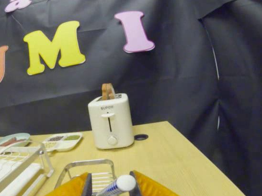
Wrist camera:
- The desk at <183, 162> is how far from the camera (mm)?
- 301 millimeters
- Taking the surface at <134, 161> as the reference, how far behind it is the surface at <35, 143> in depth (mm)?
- 189 millimeters
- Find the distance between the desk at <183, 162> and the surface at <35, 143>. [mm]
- 570 millimeters
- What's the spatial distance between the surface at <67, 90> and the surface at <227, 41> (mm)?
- 837 millimeters
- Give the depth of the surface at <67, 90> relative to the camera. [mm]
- 706 millimeters
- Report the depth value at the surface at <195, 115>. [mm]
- 753 millimeters
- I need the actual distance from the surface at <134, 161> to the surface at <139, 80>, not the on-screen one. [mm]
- 490 millimeters
